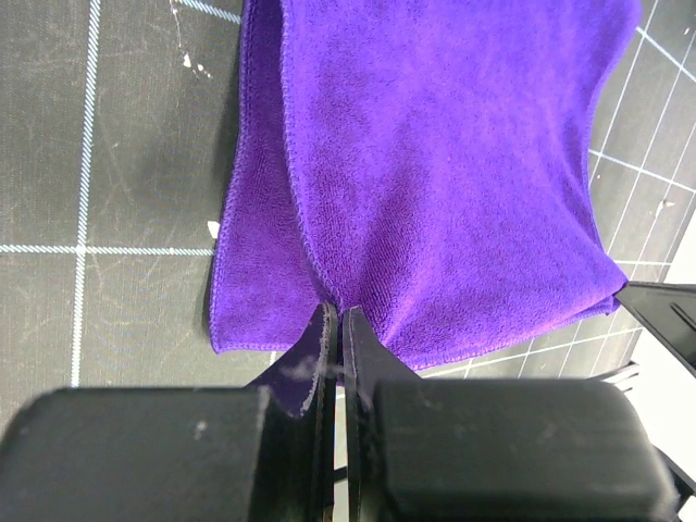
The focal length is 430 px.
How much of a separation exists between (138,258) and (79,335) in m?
0.044

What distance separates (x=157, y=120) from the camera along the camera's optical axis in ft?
0.596

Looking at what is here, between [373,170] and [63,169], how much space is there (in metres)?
0.138

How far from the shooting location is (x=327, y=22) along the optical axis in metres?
0.201

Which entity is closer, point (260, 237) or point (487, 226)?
point (260, 237)

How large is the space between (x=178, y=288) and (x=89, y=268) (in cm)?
4.1

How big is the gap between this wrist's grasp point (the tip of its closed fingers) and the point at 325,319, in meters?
0.024

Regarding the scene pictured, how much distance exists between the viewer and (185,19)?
175mm

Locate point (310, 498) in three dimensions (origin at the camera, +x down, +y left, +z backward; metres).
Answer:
(0.036, 0.006, -0.065)

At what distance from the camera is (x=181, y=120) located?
0.613 ft

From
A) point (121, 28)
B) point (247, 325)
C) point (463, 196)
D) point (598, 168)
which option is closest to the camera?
point (121, 28)

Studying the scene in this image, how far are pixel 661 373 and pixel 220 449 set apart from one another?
89.7cm

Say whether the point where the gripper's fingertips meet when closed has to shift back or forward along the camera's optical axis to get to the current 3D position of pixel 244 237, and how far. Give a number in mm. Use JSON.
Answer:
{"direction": "forward", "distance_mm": 70}

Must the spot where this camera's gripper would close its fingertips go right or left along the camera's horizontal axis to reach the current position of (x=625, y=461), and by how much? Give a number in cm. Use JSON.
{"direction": "right", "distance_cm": 2.3}

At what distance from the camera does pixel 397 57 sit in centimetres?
22.4

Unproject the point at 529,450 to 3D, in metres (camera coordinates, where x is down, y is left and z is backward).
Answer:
(0.014, -0.013, -0.031)

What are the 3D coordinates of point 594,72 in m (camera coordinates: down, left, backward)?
(-0.148, -0.190, -0.327)

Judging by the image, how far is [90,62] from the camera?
16.2 centimetres

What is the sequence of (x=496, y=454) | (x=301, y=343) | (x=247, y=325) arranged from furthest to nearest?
1. (x=247, y=325)
2. (x=301, y=343)
3. (x=496, y=454)

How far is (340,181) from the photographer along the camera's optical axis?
211 millimetres

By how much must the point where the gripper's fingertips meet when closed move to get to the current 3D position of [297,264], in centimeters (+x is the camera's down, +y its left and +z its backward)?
(-1.7, 2.5, -8.5)

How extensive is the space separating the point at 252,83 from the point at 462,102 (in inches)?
5.12

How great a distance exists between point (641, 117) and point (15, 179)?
518 mm

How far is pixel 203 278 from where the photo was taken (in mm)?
219

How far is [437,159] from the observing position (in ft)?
0.813

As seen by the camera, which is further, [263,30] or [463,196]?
[463,196]

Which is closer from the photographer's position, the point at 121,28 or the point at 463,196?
the point at 121,28
